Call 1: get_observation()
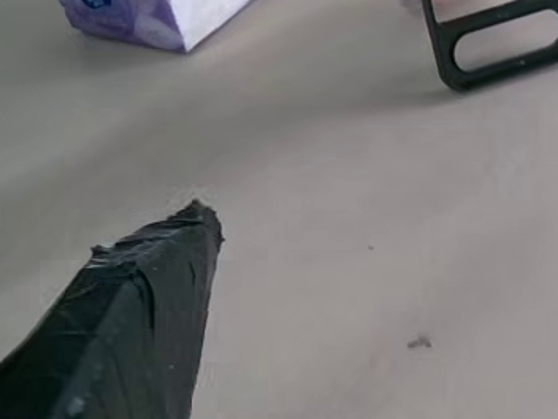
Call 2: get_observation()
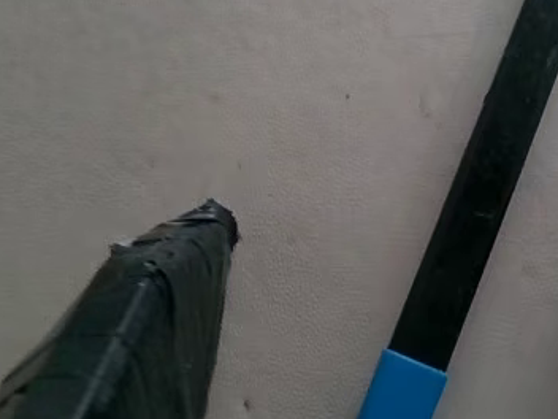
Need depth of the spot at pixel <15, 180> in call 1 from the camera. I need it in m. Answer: 0.345 m
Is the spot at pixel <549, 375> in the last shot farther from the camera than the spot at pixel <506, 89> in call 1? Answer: no
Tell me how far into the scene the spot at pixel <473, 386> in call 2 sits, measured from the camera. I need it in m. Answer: 0.097 m
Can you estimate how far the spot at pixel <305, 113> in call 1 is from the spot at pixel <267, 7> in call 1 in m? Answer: 0.122 m
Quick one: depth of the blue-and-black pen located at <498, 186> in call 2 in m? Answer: 0.096 m
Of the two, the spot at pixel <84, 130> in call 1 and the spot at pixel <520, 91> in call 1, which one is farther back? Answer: the spot at pixel <84, 130> in call 1
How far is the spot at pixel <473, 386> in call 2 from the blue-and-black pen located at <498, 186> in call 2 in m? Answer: 0.032 m
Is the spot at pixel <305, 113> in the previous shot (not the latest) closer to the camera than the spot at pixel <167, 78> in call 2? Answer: no
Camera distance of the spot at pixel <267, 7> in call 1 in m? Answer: 0.400 m
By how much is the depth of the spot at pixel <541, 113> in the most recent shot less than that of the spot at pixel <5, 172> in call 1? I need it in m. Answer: 0.257 m
